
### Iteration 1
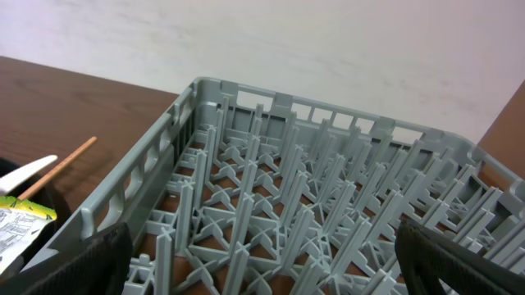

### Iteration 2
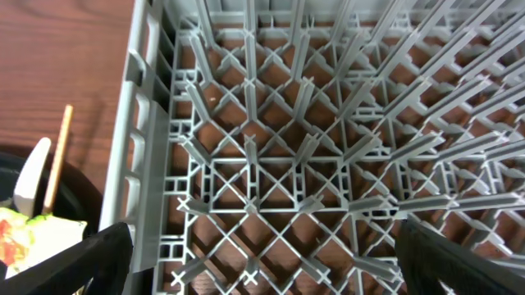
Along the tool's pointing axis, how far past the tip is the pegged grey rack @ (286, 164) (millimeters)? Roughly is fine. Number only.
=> 192
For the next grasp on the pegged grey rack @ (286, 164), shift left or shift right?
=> right
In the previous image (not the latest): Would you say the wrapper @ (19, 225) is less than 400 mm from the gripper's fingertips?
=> Yep.
